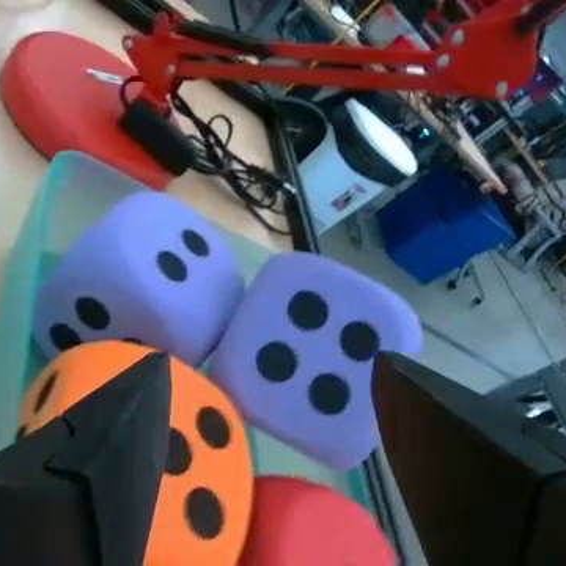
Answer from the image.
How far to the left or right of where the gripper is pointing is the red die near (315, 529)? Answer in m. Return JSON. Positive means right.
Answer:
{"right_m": 0.024}
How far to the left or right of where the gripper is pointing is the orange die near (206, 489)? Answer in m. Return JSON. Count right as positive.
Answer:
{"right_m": -0.015}
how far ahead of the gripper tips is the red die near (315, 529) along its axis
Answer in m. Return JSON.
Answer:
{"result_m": 0.048}
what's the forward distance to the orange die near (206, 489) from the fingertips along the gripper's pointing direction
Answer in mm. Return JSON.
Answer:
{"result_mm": 38}
